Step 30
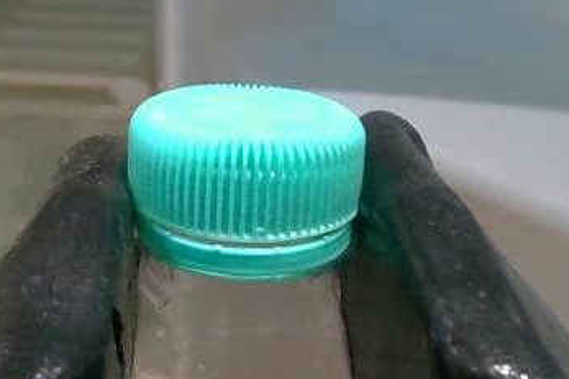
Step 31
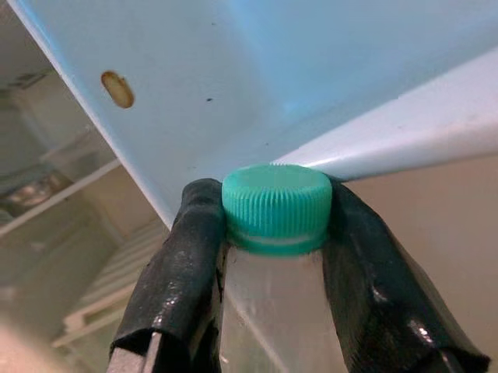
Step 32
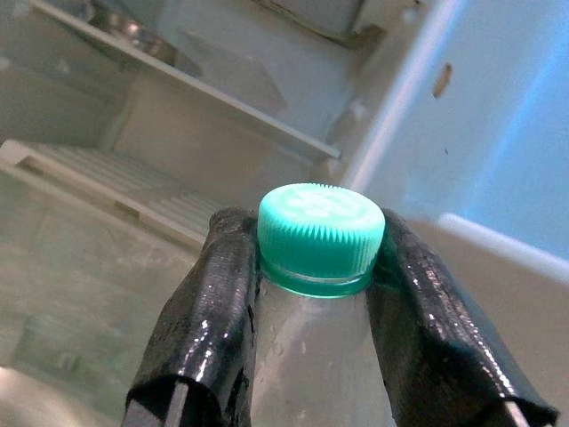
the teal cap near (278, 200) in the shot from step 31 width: 27 millimeters
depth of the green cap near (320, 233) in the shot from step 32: 72 millimeters
